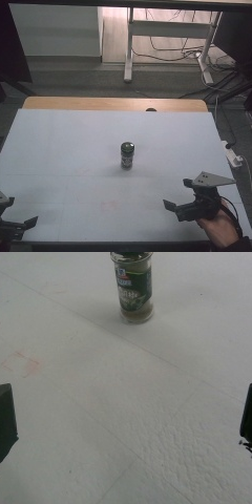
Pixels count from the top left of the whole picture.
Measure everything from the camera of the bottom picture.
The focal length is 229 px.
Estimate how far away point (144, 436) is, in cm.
19.0
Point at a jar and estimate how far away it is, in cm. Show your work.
Position in the image: (136, 288)
Edges: (118, 287), (151, 287)
Span in the image = 151 - 118 = 33 px
True span ≈ 3.6 cm
Depth = focal length × true span / span in the image = 229 × 3.6 / 33 = 25.0 cm
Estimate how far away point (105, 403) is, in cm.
21.5
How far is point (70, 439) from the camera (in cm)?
19.9
